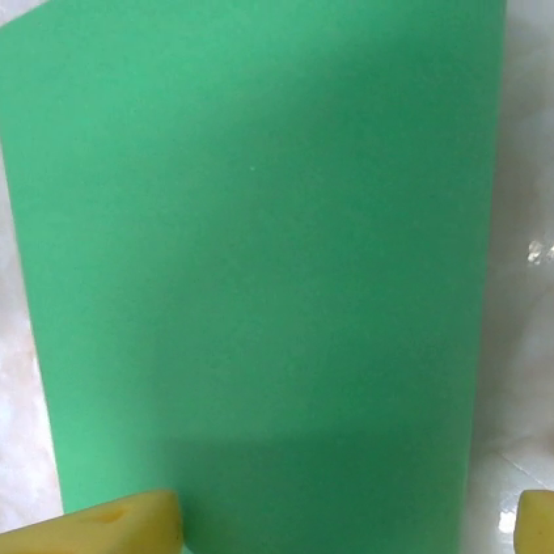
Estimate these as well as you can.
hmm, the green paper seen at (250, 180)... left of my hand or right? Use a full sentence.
The green paper seen at (250, 180) lies to the gripper's left.

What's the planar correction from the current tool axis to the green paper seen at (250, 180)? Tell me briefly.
Go 2 centimetres to the left and 6 centimetres up.

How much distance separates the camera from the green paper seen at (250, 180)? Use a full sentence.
The camera is separated from the green paper seen at (250, 180) by 8 centimetres.

